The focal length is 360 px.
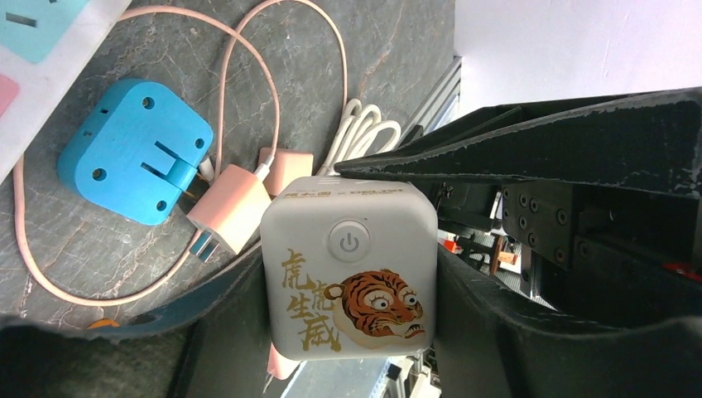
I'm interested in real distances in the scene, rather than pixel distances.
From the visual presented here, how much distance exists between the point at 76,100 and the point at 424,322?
0.572ft

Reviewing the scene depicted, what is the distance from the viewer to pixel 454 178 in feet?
0.39

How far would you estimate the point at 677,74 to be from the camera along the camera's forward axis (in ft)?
1.70

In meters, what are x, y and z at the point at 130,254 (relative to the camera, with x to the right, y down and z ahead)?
(-0.127, 0.030, 0.199)

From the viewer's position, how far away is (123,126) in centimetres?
16.3

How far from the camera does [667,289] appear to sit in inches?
3.65

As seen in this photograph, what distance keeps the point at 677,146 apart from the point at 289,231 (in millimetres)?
97

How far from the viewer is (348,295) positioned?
0.12m

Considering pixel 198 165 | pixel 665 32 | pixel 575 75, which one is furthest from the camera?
pixel 575 75

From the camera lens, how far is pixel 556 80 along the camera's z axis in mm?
605

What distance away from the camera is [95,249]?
0.597ft

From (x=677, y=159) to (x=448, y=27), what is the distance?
1.814 feet

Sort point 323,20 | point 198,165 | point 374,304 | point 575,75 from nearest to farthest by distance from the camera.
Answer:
point 374,304, point 198,165, point 323,20, point 575,75

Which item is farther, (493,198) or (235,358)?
(493,198)

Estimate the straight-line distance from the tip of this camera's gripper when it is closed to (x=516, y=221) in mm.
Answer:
74

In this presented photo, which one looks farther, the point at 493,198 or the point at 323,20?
the point at 493,198

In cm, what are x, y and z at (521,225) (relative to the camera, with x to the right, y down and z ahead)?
(7.2, 1.1, 15.5)

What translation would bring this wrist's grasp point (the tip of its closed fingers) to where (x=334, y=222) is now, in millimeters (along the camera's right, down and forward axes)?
(-5, -12, -39)

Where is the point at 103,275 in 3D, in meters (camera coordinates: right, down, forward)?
(-0.135, 0.040, 0.189)

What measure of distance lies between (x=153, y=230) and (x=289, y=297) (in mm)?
135

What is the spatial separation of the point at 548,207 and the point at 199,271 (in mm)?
217

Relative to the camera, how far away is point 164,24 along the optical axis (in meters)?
0.18

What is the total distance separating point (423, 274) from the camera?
115 millimetres

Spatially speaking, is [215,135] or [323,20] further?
[323,20]

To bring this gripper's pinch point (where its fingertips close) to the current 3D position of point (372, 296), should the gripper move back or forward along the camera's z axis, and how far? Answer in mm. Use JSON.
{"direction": "back", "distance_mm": 34}

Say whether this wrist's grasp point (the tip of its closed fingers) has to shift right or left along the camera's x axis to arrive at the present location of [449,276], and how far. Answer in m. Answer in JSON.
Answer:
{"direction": "right", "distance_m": 0.030}

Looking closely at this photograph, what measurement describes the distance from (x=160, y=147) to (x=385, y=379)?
72.7 centimetres
